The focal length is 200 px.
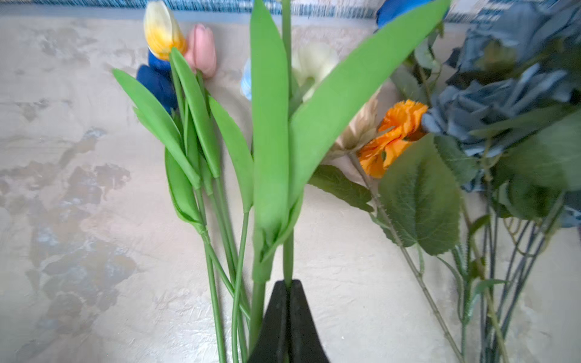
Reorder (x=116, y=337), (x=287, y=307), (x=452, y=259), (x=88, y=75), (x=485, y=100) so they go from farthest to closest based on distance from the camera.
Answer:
(x=88, y=75), (x=452, y=259), (x=116, y=337), (x=485, y=100), (x=287, y=307)

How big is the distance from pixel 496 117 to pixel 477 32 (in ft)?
0.282

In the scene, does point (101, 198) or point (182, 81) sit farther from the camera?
point (101, 198)

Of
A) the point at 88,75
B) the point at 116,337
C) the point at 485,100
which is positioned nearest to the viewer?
the point at 485,100

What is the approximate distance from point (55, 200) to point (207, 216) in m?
0.152

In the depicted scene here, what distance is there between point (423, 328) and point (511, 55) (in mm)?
234

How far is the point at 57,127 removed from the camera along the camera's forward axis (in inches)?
8.61

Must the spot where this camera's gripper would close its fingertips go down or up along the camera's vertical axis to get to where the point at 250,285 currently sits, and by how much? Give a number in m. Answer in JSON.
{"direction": "down", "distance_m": 0.043}

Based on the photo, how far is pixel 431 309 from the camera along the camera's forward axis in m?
0.193

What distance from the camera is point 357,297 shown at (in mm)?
193

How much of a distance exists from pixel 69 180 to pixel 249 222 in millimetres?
188

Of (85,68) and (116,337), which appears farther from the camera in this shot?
(85,68)

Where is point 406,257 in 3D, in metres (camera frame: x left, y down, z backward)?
(-0.104, 0.064, -0.178)

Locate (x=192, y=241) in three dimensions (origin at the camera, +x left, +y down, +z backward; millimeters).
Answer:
(92, 57, -200)

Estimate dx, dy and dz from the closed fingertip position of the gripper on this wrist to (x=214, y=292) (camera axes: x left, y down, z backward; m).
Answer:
(0.065, 0.046, -0.090)

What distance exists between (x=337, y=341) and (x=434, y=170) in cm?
16.2

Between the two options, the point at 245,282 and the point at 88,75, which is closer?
the point at 245,282

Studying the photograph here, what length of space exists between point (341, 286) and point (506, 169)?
171 mm

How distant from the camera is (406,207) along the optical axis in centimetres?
17.2

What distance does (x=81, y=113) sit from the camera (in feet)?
0.731

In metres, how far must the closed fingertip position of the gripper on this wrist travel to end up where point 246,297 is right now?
0.115

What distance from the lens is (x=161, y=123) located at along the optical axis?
18.0 cm

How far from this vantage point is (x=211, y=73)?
0.225 metres

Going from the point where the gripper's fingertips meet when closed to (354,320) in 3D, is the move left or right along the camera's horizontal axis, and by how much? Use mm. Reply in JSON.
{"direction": "right", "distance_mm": 63}

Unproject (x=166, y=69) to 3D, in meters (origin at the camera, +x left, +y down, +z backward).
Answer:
(0.123, -0.104, -0.207)

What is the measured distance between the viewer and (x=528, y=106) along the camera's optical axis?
134mm

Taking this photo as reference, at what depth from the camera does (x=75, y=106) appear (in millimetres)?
225
